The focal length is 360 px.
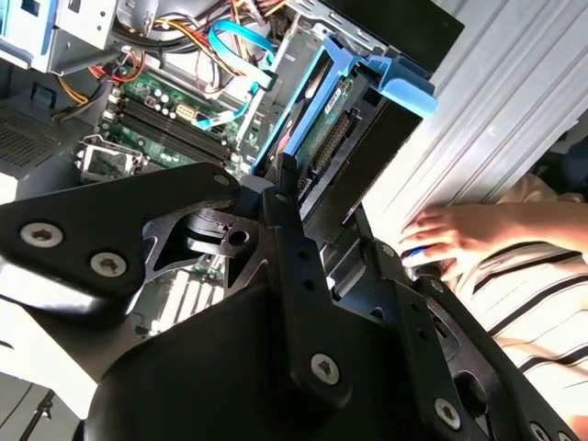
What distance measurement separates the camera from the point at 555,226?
0.486m

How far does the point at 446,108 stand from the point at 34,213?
46.4cm

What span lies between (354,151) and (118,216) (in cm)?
8.4

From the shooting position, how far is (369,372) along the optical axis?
7.8 cm

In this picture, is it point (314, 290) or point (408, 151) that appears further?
point (408, 151)

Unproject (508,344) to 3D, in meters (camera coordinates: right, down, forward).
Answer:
(0.392, 0.229, 0.654)

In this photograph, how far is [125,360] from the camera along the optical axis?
2.34 inches

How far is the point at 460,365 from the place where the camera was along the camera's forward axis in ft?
0.333

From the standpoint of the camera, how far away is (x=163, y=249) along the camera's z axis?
10.0 centimetres

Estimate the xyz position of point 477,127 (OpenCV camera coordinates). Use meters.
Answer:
(0.234, -0.116, 0.457)

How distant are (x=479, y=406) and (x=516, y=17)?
1.477 ft

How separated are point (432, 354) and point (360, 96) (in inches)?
3.45

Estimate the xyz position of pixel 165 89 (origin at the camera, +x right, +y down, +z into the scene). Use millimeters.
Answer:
(-145, -147, 412)

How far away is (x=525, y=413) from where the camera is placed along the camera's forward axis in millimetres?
83

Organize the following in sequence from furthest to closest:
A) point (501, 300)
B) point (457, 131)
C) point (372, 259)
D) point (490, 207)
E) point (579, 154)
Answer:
point (579, 154), point (501, 300), point (490, 207), point (457, 131), point (372, 259)

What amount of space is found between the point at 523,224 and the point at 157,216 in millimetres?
530

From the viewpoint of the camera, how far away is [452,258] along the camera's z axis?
498 mm

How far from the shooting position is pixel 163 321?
0.455 meters

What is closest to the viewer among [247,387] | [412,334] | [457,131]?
[247,387]

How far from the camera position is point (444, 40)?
248 mm

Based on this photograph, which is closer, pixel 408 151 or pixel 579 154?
pixel 408 151

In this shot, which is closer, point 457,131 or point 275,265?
point 275,265

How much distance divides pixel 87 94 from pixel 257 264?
42.0cm
